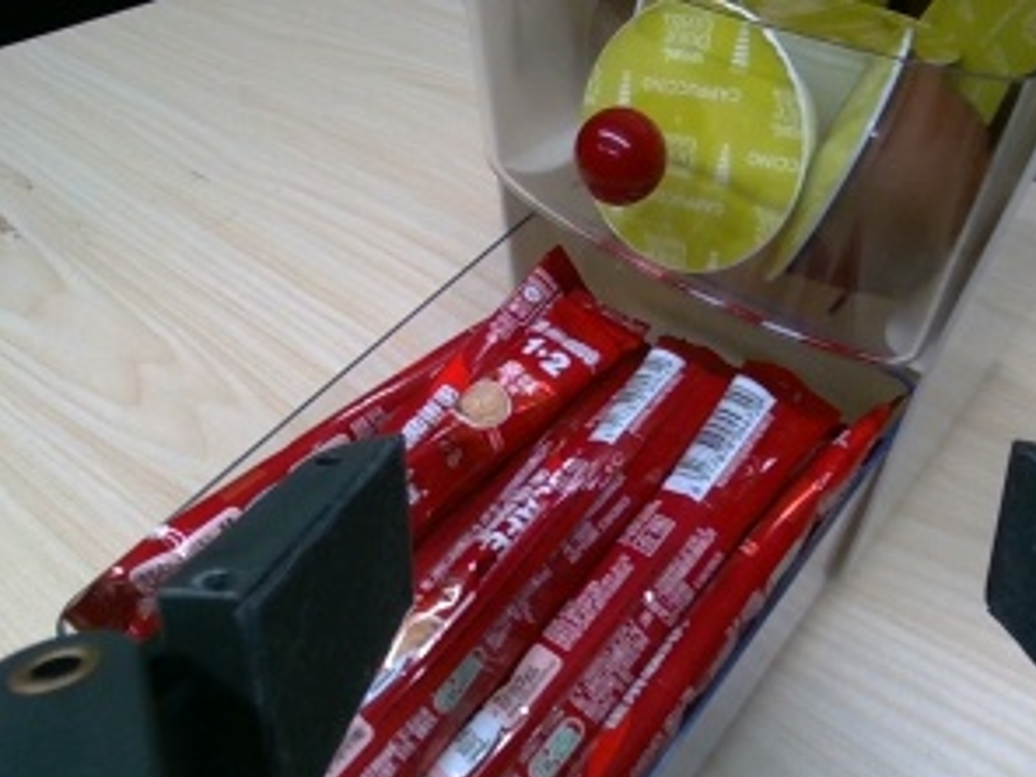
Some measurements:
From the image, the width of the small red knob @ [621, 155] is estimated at 1.6 cm.
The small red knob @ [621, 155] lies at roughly 13.7 cm from the camera.
